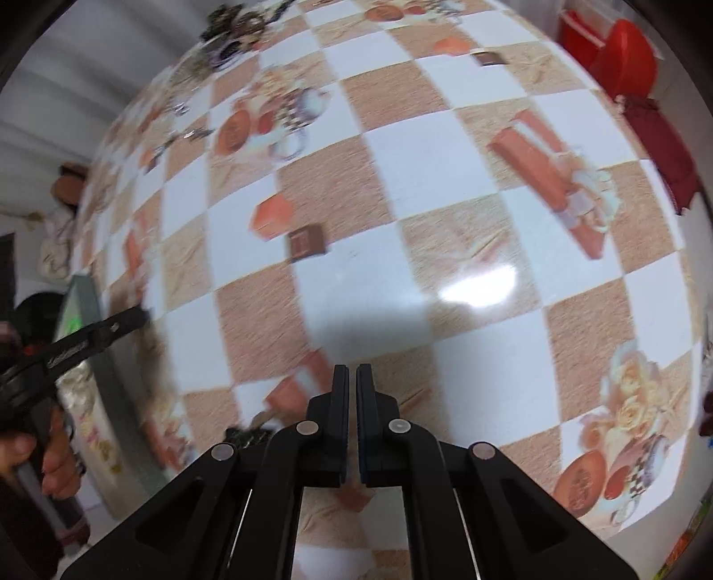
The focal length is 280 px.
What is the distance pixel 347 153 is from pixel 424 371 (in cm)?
13.8

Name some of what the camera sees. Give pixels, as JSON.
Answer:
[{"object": "red chair", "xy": [624, 48]}]

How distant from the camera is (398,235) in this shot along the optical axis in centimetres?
14.4

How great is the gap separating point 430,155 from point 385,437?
147mm

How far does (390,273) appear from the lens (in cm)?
14.4

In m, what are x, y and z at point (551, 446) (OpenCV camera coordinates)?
(0.114, 0.080, 0.107)

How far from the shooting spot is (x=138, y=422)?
0.21 metres

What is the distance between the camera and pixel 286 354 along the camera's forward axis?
16.2 cm

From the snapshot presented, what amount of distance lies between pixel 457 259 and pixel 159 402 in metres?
0.28

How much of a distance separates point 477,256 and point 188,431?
255mm

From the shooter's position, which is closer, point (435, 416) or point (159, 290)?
point (435, 416)

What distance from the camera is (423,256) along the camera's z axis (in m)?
0.14

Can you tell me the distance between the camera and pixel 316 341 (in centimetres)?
15.6

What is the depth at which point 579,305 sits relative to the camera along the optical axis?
0.11 metres

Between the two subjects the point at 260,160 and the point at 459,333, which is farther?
the point at 260,160

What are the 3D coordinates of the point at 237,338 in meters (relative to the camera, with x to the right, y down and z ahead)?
(-0.076, 0.023, 0.175)

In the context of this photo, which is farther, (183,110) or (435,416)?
(183,110)

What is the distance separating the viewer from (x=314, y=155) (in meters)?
0.16
